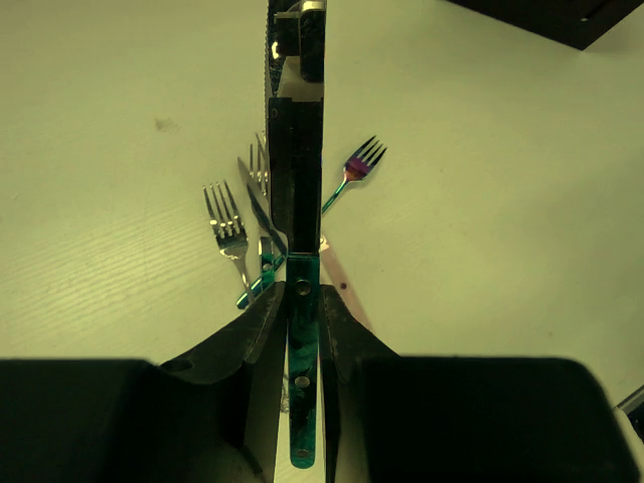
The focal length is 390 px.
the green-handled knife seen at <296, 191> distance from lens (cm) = 12
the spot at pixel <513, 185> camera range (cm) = 41
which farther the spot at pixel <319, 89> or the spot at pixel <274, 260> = spot at pixel <274, 260>
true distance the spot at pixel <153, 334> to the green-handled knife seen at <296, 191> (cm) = 25
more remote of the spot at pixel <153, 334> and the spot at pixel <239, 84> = spot at pixel <239, 84>
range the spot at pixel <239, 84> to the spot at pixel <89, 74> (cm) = 13
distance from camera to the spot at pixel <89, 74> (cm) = 35
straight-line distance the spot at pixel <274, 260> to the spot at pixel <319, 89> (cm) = 24
